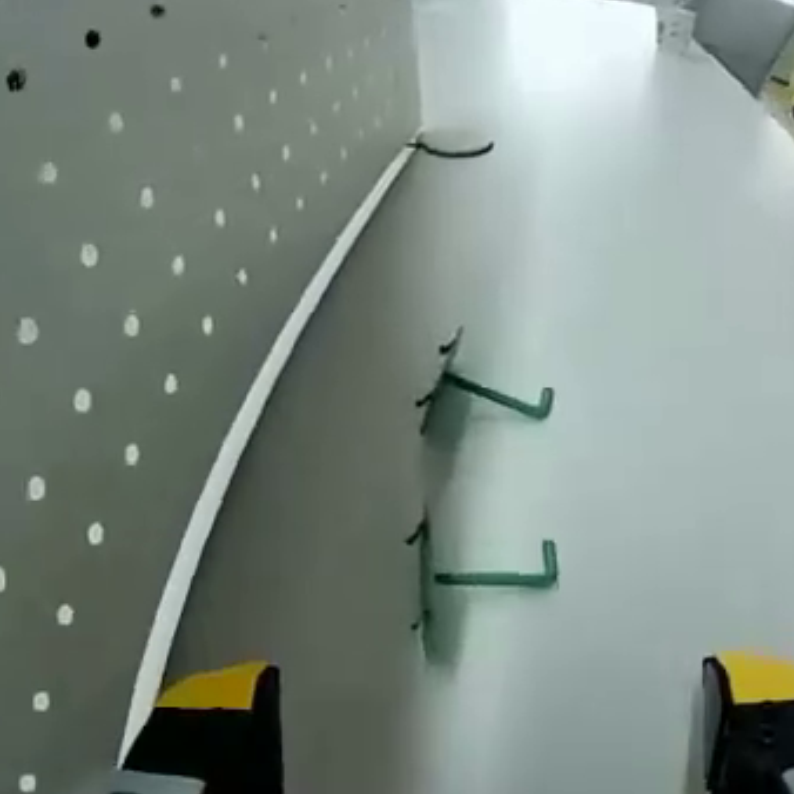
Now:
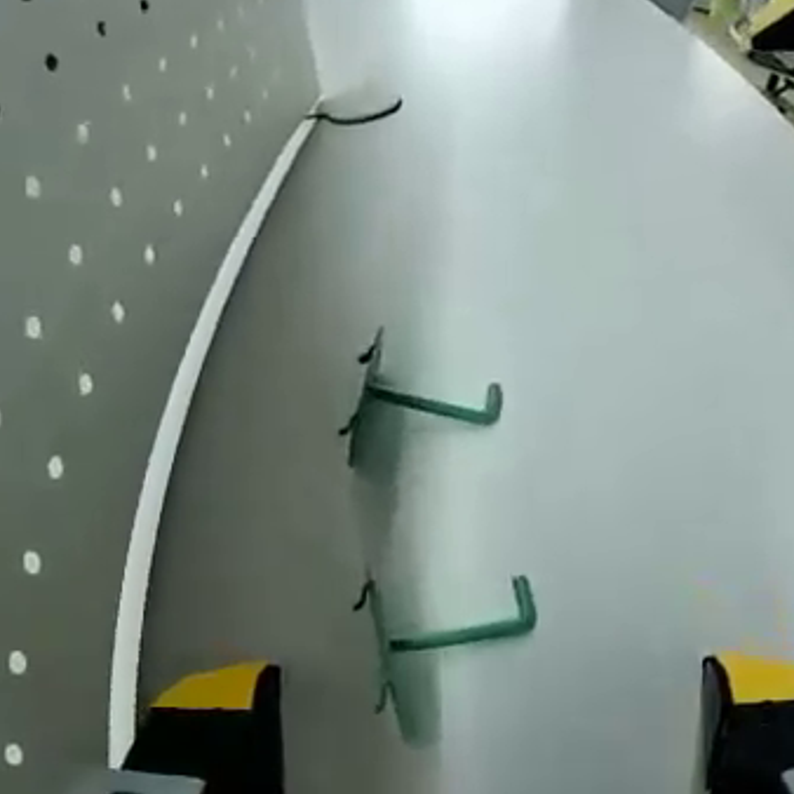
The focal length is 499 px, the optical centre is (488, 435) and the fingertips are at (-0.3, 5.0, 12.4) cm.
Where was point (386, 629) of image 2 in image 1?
[430, 565]
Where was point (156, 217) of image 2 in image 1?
[251, 241]
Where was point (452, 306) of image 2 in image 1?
[522, 321]
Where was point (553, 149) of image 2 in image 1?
[626, 201]
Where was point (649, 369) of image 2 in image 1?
[684, 393]
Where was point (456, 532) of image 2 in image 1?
[502, 497]
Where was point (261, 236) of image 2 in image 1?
[348, 262]
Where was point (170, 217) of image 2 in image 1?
[265, 243]
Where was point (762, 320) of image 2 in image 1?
[789, 368]
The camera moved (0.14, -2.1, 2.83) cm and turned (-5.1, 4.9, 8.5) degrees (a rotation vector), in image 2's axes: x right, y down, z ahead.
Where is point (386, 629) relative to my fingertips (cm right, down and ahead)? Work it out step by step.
In image 1: (430, 565)
Lens distortion: too large to triangulate
Estimated depth ~ 12.5 cm
Right of the camera ~ -2.7 cm
Down from the camera ~ 5.2 cm
Offset = (right, down, depth) - fingertips = (-2.7, 5.2, 12.5) - (-0.3, 5.0, 12.4) = (-2.4, 0.2, 0.1) cm
If I closed now, would that point be between the fingertips? maybe
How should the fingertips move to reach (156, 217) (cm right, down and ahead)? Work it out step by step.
In image 1: (251, 241)
Lens distortion: too large to triangulate
Estimated depth ~ 13.0 cm
Right of the camera ~ -11.3 cm
Down from the camera ~ -7.5 cm
Offset = (right, down, depth) - fingertips = (-11.3, -7.5, 13.0) - (-0.3, 5.0, 12.4) = (-11.0, -12.5, 0.6) cm
If I closed now, would that point be between the fingertips? no
